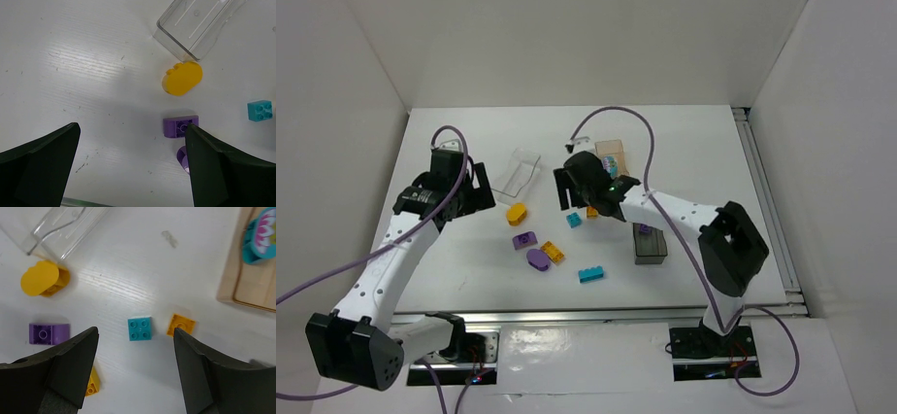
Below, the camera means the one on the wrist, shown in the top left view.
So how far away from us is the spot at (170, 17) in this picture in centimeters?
30.4 cm.
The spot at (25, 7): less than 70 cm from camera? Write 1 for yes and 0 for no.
1
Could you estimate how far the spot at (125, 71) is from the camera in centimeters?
30.9 cm.
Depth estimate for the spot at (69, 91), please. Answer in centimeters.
30.5 cm.
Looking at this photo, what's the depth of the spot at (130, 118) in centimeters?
32.1 cm.
